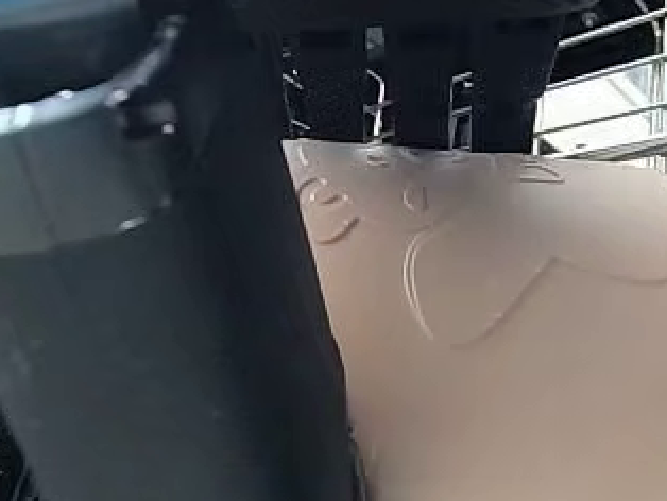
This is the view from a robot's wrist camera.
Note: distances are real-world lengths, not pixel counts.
Query: What's the spatial distance between the point at (268, 64) and the point at (389, 209)?
Result: About 0.05 metres
Query: distance camera the point at (406, 395)
Result: About 0.10 metres
Query: I want to know how far the point at (631, 499) is from the camera.
Result: About 0.11 metres
